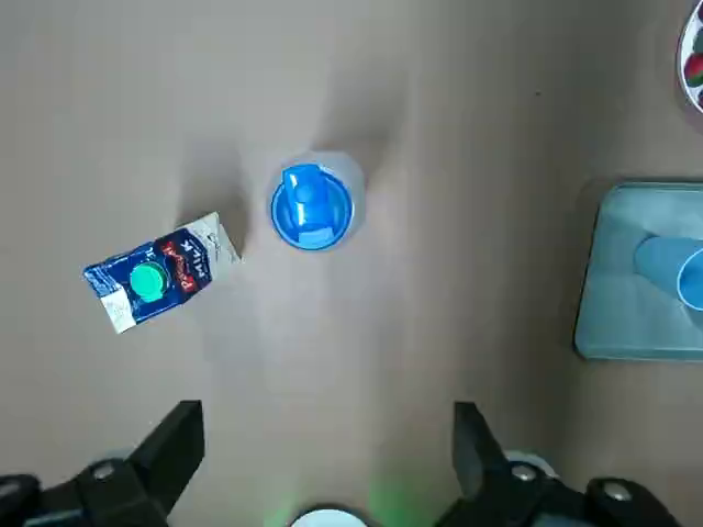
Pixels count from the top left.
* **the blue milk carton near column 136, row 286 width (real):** 7 cm.
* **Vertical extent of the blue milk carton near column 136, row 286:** 20 cm.
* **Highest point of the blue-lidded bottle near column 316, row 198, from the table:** 25 cm.
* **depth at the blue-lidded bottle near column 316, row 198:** 32 cm.
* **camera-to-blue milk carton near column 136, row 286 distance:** 40 cm.
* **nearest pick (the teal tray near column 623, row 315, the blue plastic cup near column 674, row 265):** The blue plastic cup.
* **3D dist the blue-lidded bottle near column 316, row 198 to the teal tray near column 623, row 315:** 51 cm.
